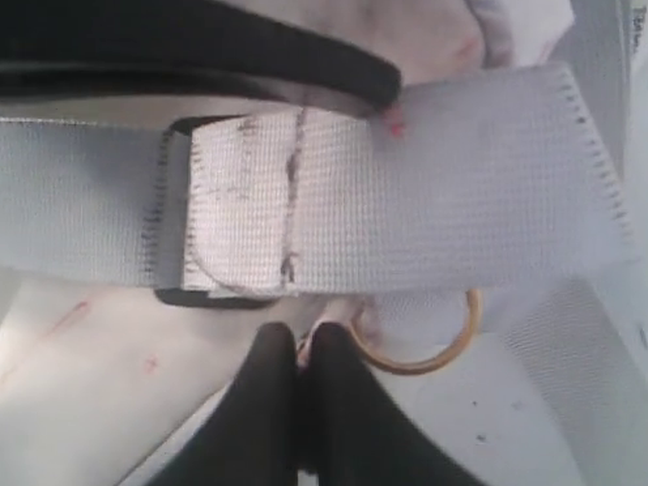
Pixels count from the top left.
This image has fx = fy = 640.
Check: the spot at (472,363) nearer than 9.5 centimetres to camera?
no
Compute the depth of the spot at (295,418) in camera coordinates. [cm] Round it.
10 centimetres
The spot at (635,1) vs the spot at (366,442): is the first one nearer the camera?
no
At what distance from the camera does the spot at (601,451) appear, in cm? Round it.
19 centimetres
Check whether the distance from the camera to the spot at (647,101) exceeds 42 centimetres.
no
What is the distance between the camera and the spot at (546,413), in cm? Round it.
20 centimetres
